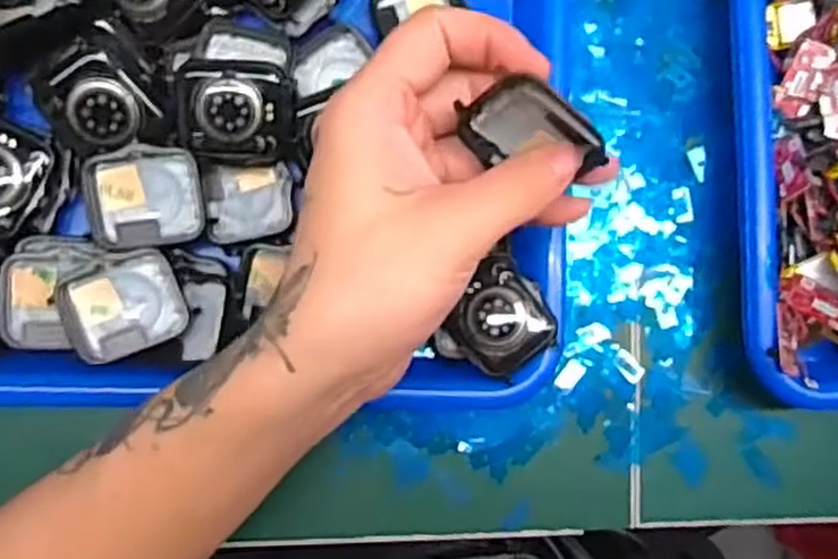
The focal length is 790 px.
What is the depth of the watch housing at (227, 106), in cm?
31.1
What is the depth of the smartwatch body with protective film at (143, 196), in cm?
31.1
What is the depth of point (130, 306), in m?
0.30
